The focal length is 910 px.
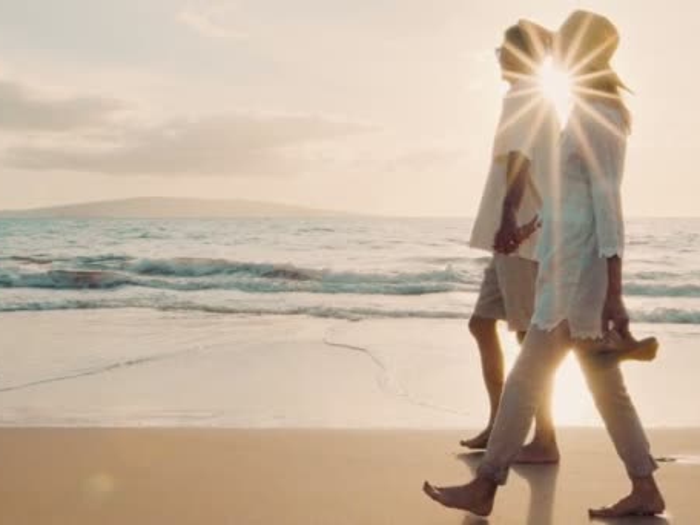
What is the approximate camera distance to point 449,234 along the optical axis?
4733 centimetres

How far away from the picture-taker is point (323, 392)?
656 centimetres

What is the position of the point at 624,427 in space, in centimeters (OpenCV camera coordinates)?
(99, 60, 331)

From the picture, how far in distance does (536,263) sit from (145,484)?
6.57 feet

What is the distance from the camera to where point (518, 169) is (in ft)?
12.4

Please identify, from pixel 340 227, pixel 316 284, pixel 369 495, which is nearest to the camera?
pixel 369 495

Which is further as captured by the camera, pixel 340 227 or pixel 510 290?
pixel 340 227

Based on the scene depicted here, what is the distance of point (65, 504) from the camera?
3.66 metres

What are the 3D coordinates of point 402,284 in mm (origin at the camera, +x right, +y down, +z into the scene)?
(1136, 478, 19613)

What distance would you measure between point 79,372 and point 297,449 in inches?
130

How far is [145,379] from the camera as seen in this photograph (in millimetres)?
6999

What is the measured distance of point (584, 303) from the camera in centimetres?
311

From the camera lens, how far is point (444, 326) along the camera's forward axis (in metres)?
11.5

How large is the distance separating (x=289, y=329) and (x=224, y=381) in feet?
12.7

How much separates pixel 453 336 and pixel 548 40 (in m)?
6.43

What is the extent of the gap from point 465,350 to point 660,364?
70.1 inches

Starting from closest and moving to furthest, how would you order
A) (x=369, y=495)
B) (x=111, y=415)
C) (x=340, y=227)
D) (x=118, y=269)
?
(x=369, y=495), (x=111, y=415), (x=118, y=269), (x=340, y=227)

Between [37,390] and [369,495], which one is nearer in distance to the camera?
[369,495]

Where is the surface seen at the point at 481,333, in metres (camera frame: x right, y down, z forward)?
(0.65, 0.35, 4.52)

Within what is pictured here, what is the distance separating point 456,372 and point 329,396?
4.80 ft

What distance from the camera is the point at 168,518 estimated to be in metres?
3.49

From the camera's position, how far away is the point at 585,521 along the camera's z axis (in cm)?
350

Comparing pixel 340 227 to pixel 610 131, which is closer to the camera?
pixel 610 131
